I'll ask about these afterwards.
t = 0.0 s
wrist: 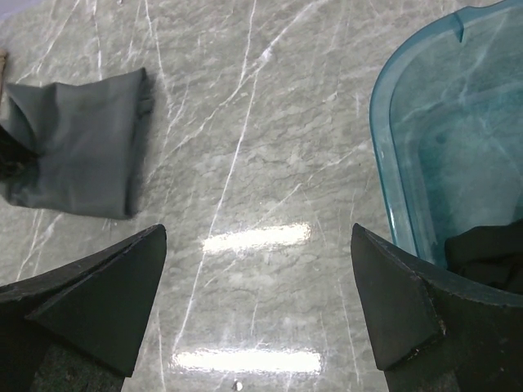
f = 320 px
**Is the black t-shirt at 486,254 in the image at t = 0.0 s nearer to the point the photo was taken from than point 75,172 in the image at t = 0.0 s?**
Yes.

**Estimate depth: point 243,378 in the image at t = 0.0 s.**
Roughly 0.311 metres.

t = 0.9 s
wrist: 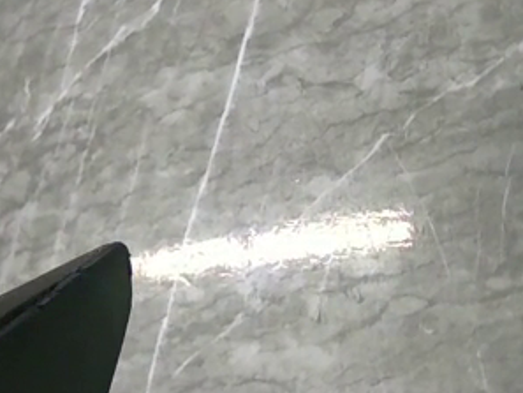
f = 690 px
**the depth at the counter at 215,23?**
Roughly 0.355 metres.

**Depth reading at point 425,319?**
Roughly 0.288 metres.

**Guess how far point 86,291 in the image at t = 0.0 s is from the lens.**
Roughly 0.086 metres.

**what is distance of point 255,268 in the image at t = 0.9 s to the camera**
Roughly 0.326 metres.

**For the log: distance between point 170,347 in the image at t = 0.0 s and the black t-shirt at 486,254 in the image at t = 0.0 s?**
Roughly 0.312 metres.

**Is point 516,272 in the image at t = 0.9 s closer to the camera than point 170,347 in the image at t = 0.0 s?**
Yes.

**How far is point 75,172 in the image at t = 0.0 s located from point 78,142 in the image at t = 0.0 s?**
Roughly 0.043 metres.

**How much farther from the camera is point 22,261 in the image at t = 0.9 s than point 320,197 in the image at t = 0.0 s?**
0.063 metres.

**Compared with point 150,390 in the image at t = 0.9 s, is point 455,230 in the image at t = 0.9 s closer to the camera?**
Yes.

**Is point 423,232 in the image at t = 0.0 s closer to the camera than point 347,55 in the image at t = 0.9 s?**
Yes.

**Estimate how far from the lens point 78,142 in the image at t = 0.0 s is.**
Roughly 0.421 metres.

